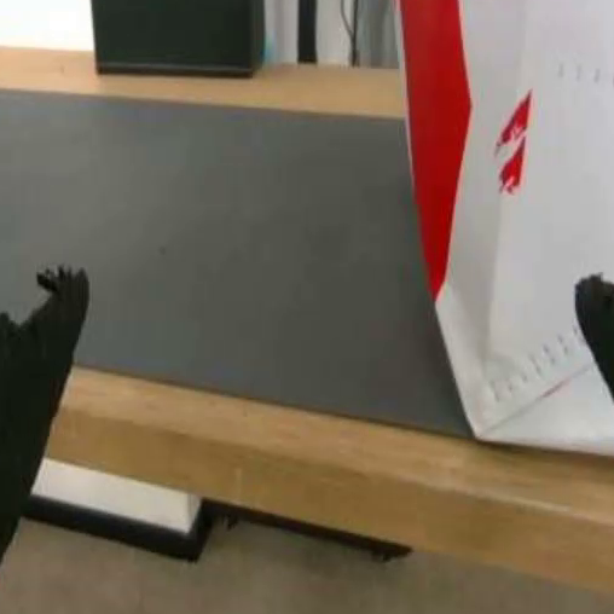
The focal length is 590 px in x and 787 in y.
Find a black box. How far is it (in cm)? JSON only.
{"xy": [179, 21], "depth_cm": 71.7}
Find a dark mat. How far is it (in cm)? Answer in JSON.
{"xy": [63, 196], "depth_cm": 40.5}
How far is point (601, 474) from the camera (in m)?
0.19
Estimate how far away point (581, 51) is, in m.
0.17
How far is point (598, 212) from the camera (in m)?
0.18
